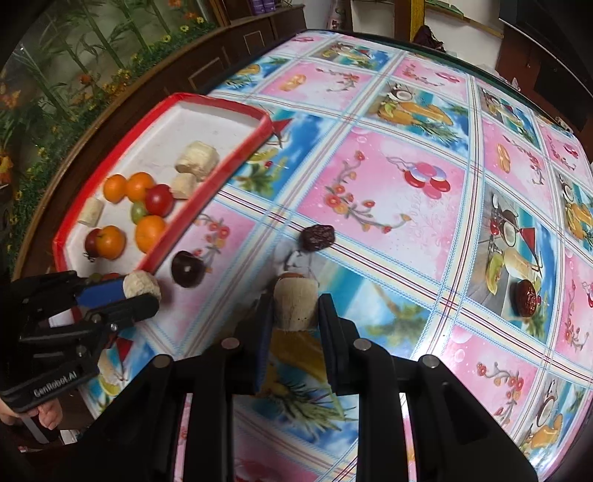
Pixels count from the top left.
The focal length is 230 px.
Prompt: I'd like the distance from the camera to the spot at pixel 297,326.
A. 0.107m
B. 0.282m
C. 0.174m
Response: A. 0.107m

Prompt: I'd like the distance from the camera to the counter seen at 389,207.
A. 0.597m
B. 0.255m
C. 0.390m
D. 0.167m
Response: D. 0.167m

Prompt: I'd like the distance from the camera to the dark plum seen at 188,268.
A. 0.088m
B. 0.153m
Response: B. 0.153m

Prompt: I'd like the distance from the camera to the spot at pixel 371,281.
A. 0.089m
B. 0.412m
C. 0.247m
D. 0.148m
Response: D. 0.148m

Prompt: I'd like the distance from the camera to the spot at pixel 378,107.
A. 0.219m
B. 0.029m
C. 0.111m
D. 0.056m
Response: A. 0.219m

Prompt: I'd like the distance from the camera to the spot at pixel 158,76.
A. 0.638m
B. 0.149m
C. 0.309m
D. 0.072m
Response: A. 0.638m

